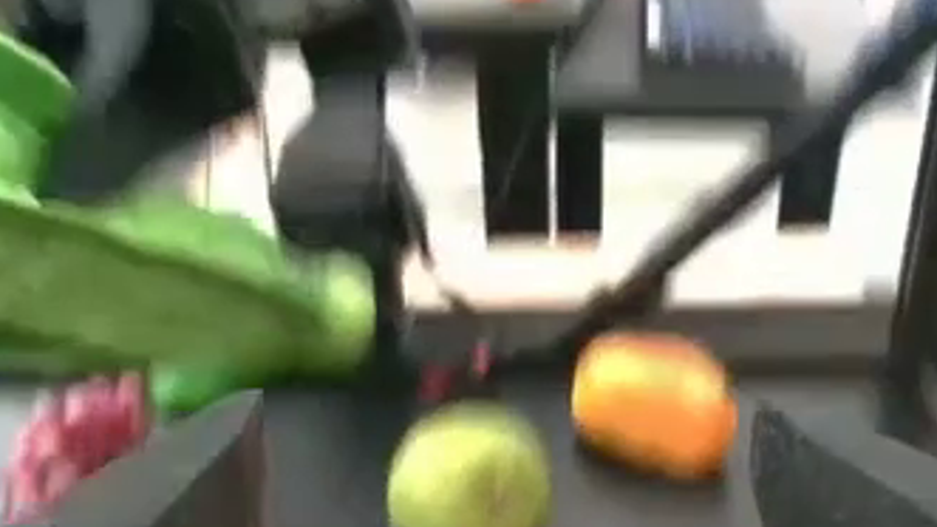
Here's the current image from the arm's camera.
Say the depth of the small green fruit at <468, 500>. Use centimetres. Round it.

42cm

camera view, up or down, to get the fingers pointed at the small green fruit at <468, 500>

down

